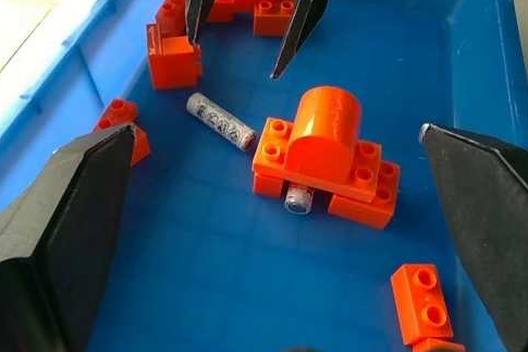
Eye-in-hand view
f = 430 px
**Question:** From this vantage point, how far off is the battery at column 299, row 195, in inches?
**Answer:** 8.4 inches

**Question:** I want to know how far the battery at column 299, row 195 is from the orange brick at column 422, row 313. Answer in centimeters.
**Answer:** 7.4 centimeters

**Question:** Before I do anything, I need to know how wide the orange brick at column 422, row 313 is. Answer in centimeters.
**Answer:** 2.0 centimeters

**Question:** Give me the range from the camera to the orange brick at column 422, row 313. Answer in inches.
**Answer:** 6.9 inches

